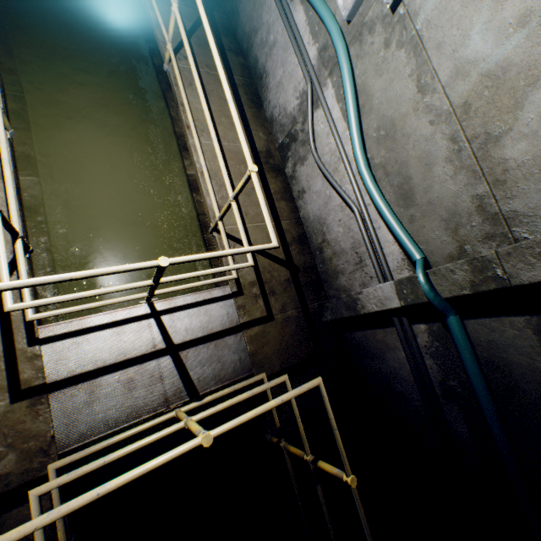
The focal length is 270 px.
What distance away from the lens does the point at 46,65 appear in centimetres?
398

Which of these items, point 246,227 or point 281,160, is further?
point 281,160

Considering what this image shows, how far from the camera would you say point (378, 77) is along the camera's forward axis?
8.66ft

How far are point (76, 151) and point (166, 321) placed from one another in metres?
2.94

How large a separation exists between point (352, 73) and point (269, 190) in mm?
1681

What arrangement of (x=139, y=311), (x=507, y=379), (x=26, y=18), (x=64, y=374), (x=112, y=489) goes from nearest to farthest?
1. (x=112, y=489)
2. (x=507, y=379)
3. (x=64, y=374)
4. (x=139, y=311)
5. (x=26, y=18)

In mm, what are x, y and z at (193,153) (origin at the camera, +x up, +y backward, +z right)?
(1536, -3549, -1004)

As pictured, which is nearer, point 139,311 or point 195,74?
point 139,311

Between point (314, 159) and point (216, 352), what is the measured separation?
104 inches

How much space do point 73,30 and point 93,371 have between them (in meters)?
5.37

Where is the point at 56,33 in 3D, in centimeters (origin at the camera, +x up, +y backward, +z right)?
(367, -419, -332)

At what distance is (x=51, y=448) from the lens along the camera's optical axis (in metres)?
2.16

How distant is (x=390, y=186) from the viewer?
2756 millimetres

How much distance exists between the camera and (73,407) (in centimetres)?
230

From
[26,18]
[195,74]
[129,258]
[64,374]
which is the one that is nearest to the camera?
[64,374]

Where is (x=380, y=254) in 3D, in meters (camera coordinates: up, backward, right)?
(0.17, -2.90, 1.18)

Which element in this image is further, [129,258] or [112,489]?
[129,258]

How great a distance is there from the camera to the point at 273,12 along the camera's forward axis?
3777mm

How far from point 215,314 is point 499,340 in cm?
263

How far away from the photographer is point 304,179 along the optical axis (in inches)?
152

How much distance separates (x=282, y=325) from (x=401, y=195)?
77.9 inches

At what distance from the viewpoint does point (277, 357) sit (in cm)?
327

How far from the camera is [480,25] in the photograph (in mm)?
1788
